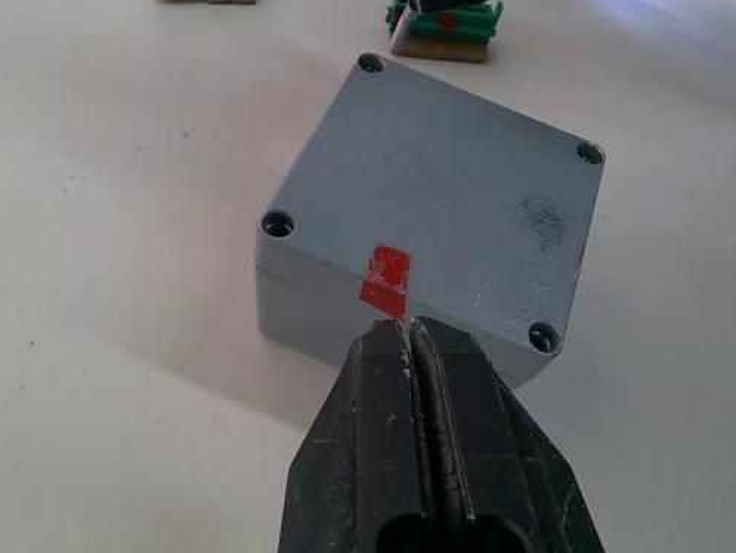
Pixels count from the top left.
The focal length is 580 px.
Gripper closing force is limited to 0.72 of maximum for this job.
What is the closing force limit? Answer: 0.72 of maximum
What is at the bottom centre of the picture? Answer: black gripper jaws
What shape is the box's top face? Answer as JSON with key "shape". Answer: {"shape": "square"}
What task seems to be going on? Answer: The gripper seems to be approaching the grey box to pick it up or handle it.
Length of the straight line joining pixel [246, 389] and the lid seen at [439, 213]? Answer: about 78 mm
